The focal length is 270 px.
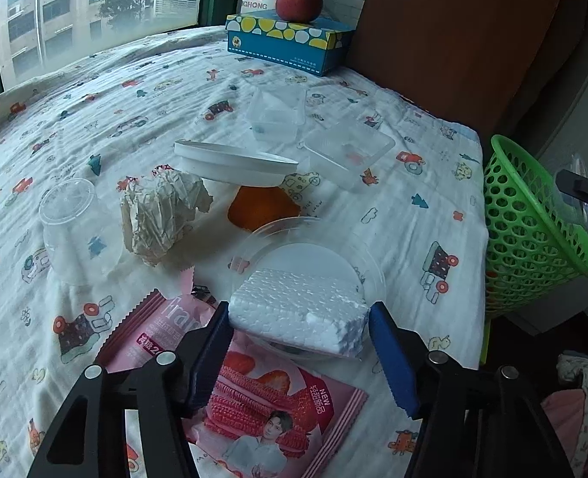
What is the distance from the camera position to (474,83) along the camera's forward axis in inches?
12.06

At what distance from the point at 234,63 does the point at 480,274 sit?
1.585ft

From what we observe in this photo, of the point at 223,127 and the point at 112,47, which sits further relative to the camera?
the point at 112,47

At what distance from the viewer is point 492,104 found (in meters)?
0.309

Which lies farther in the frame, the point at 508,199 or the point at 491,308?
the point at 491,308

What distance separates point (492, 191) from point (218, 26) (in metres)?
0.720

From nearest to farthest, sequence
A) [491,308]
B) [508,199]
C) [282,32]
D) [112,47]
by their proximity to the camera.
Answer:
1. [508,199]
2. [491,308]
3. [282,32]
4. [112,47]

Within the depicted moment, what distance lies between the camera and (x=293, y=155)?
0.248 m

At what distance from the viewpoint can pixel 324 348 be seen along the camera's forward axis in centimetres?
10.1

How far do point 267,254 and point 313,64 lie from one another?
0.371m

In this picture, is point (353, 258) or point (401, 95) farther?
point (401, 95)

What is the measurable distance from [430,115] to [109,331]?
1.651ft

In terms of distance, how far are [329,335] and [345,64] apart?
1.612ft

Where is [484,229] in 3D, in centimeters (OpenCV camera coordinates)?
(19.4, -1.0, 21.9)

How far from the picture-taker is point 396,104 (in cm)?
36.2

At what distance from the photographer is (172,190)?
0.139m

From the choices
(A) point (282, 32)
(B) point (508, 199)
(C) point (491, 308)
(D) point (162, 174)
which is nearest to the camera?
(D) point (162, 174)

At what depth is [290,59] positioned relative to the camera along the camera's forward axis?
39.3cm

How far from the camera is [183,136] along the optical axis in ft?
0.798

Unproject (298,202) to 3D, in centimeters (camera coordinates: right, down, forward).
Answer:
(0.3, -3.0, 21.3)

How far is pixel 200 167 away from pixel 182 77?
11.97 inches

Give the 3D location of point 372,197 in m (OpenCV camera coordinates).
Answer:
(0.071, -0.038, 0.229)

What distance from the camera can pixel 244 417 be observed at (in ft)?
0.361
